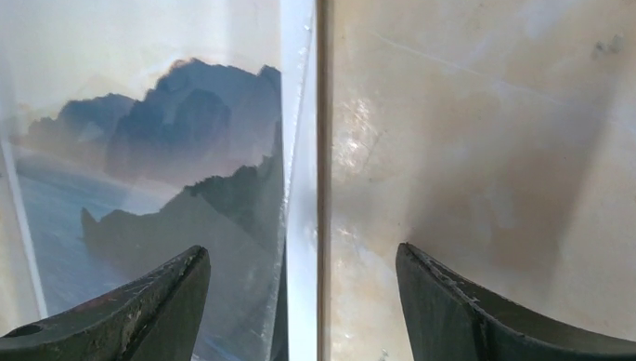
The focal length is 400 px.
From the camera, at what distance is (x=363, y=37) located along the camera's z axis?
0.141 metres

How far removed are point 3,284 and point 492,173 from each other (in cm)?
48.1

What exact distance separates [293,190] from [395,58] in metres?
0.067

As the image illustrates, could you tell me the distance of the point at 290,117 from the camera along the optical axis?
164mm

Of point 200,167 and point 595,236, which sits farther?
point 200,167

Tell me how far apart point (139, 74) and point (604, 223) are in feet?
0.685

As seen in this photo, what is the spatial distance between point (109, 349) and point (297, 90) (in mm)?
114

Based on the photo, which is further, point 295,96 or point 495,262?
point 295,96

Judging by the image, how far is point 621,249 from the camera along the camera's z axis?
4.44 inches

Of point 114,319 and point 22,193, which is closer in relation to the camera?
point 114,319

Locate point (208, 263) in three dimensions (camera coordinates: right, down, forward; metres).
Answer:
(-0.040, 0.030, 0.145)

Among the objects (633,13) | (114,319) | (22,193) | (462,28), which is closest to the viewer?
(114,319)

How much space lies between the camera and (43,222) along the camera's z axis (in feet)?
1.022

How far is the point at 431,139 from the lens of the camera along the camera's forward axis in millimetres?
136

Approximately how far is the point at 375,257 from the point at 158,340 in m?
0.087

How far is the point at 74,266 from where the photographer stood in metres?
0.297

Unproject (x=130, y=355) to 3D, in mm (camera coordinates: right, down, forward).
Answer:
(-39, 36, 81)

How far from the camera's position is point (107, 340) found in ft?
0.238

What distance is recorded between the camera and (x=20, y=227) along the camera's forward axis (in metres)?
0.341

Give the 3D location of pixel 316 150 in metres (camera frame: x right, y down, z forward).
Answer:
(-0.001, -0.012, 0.161)

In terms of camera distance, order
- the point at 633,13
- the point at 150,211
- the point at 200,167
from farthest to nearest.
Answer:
the point at 150,211, the point at 200,167, the point at 633,13

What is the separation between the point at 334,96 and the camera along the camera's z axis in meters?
0.152

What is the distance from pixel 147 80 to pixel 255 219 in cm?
9.2
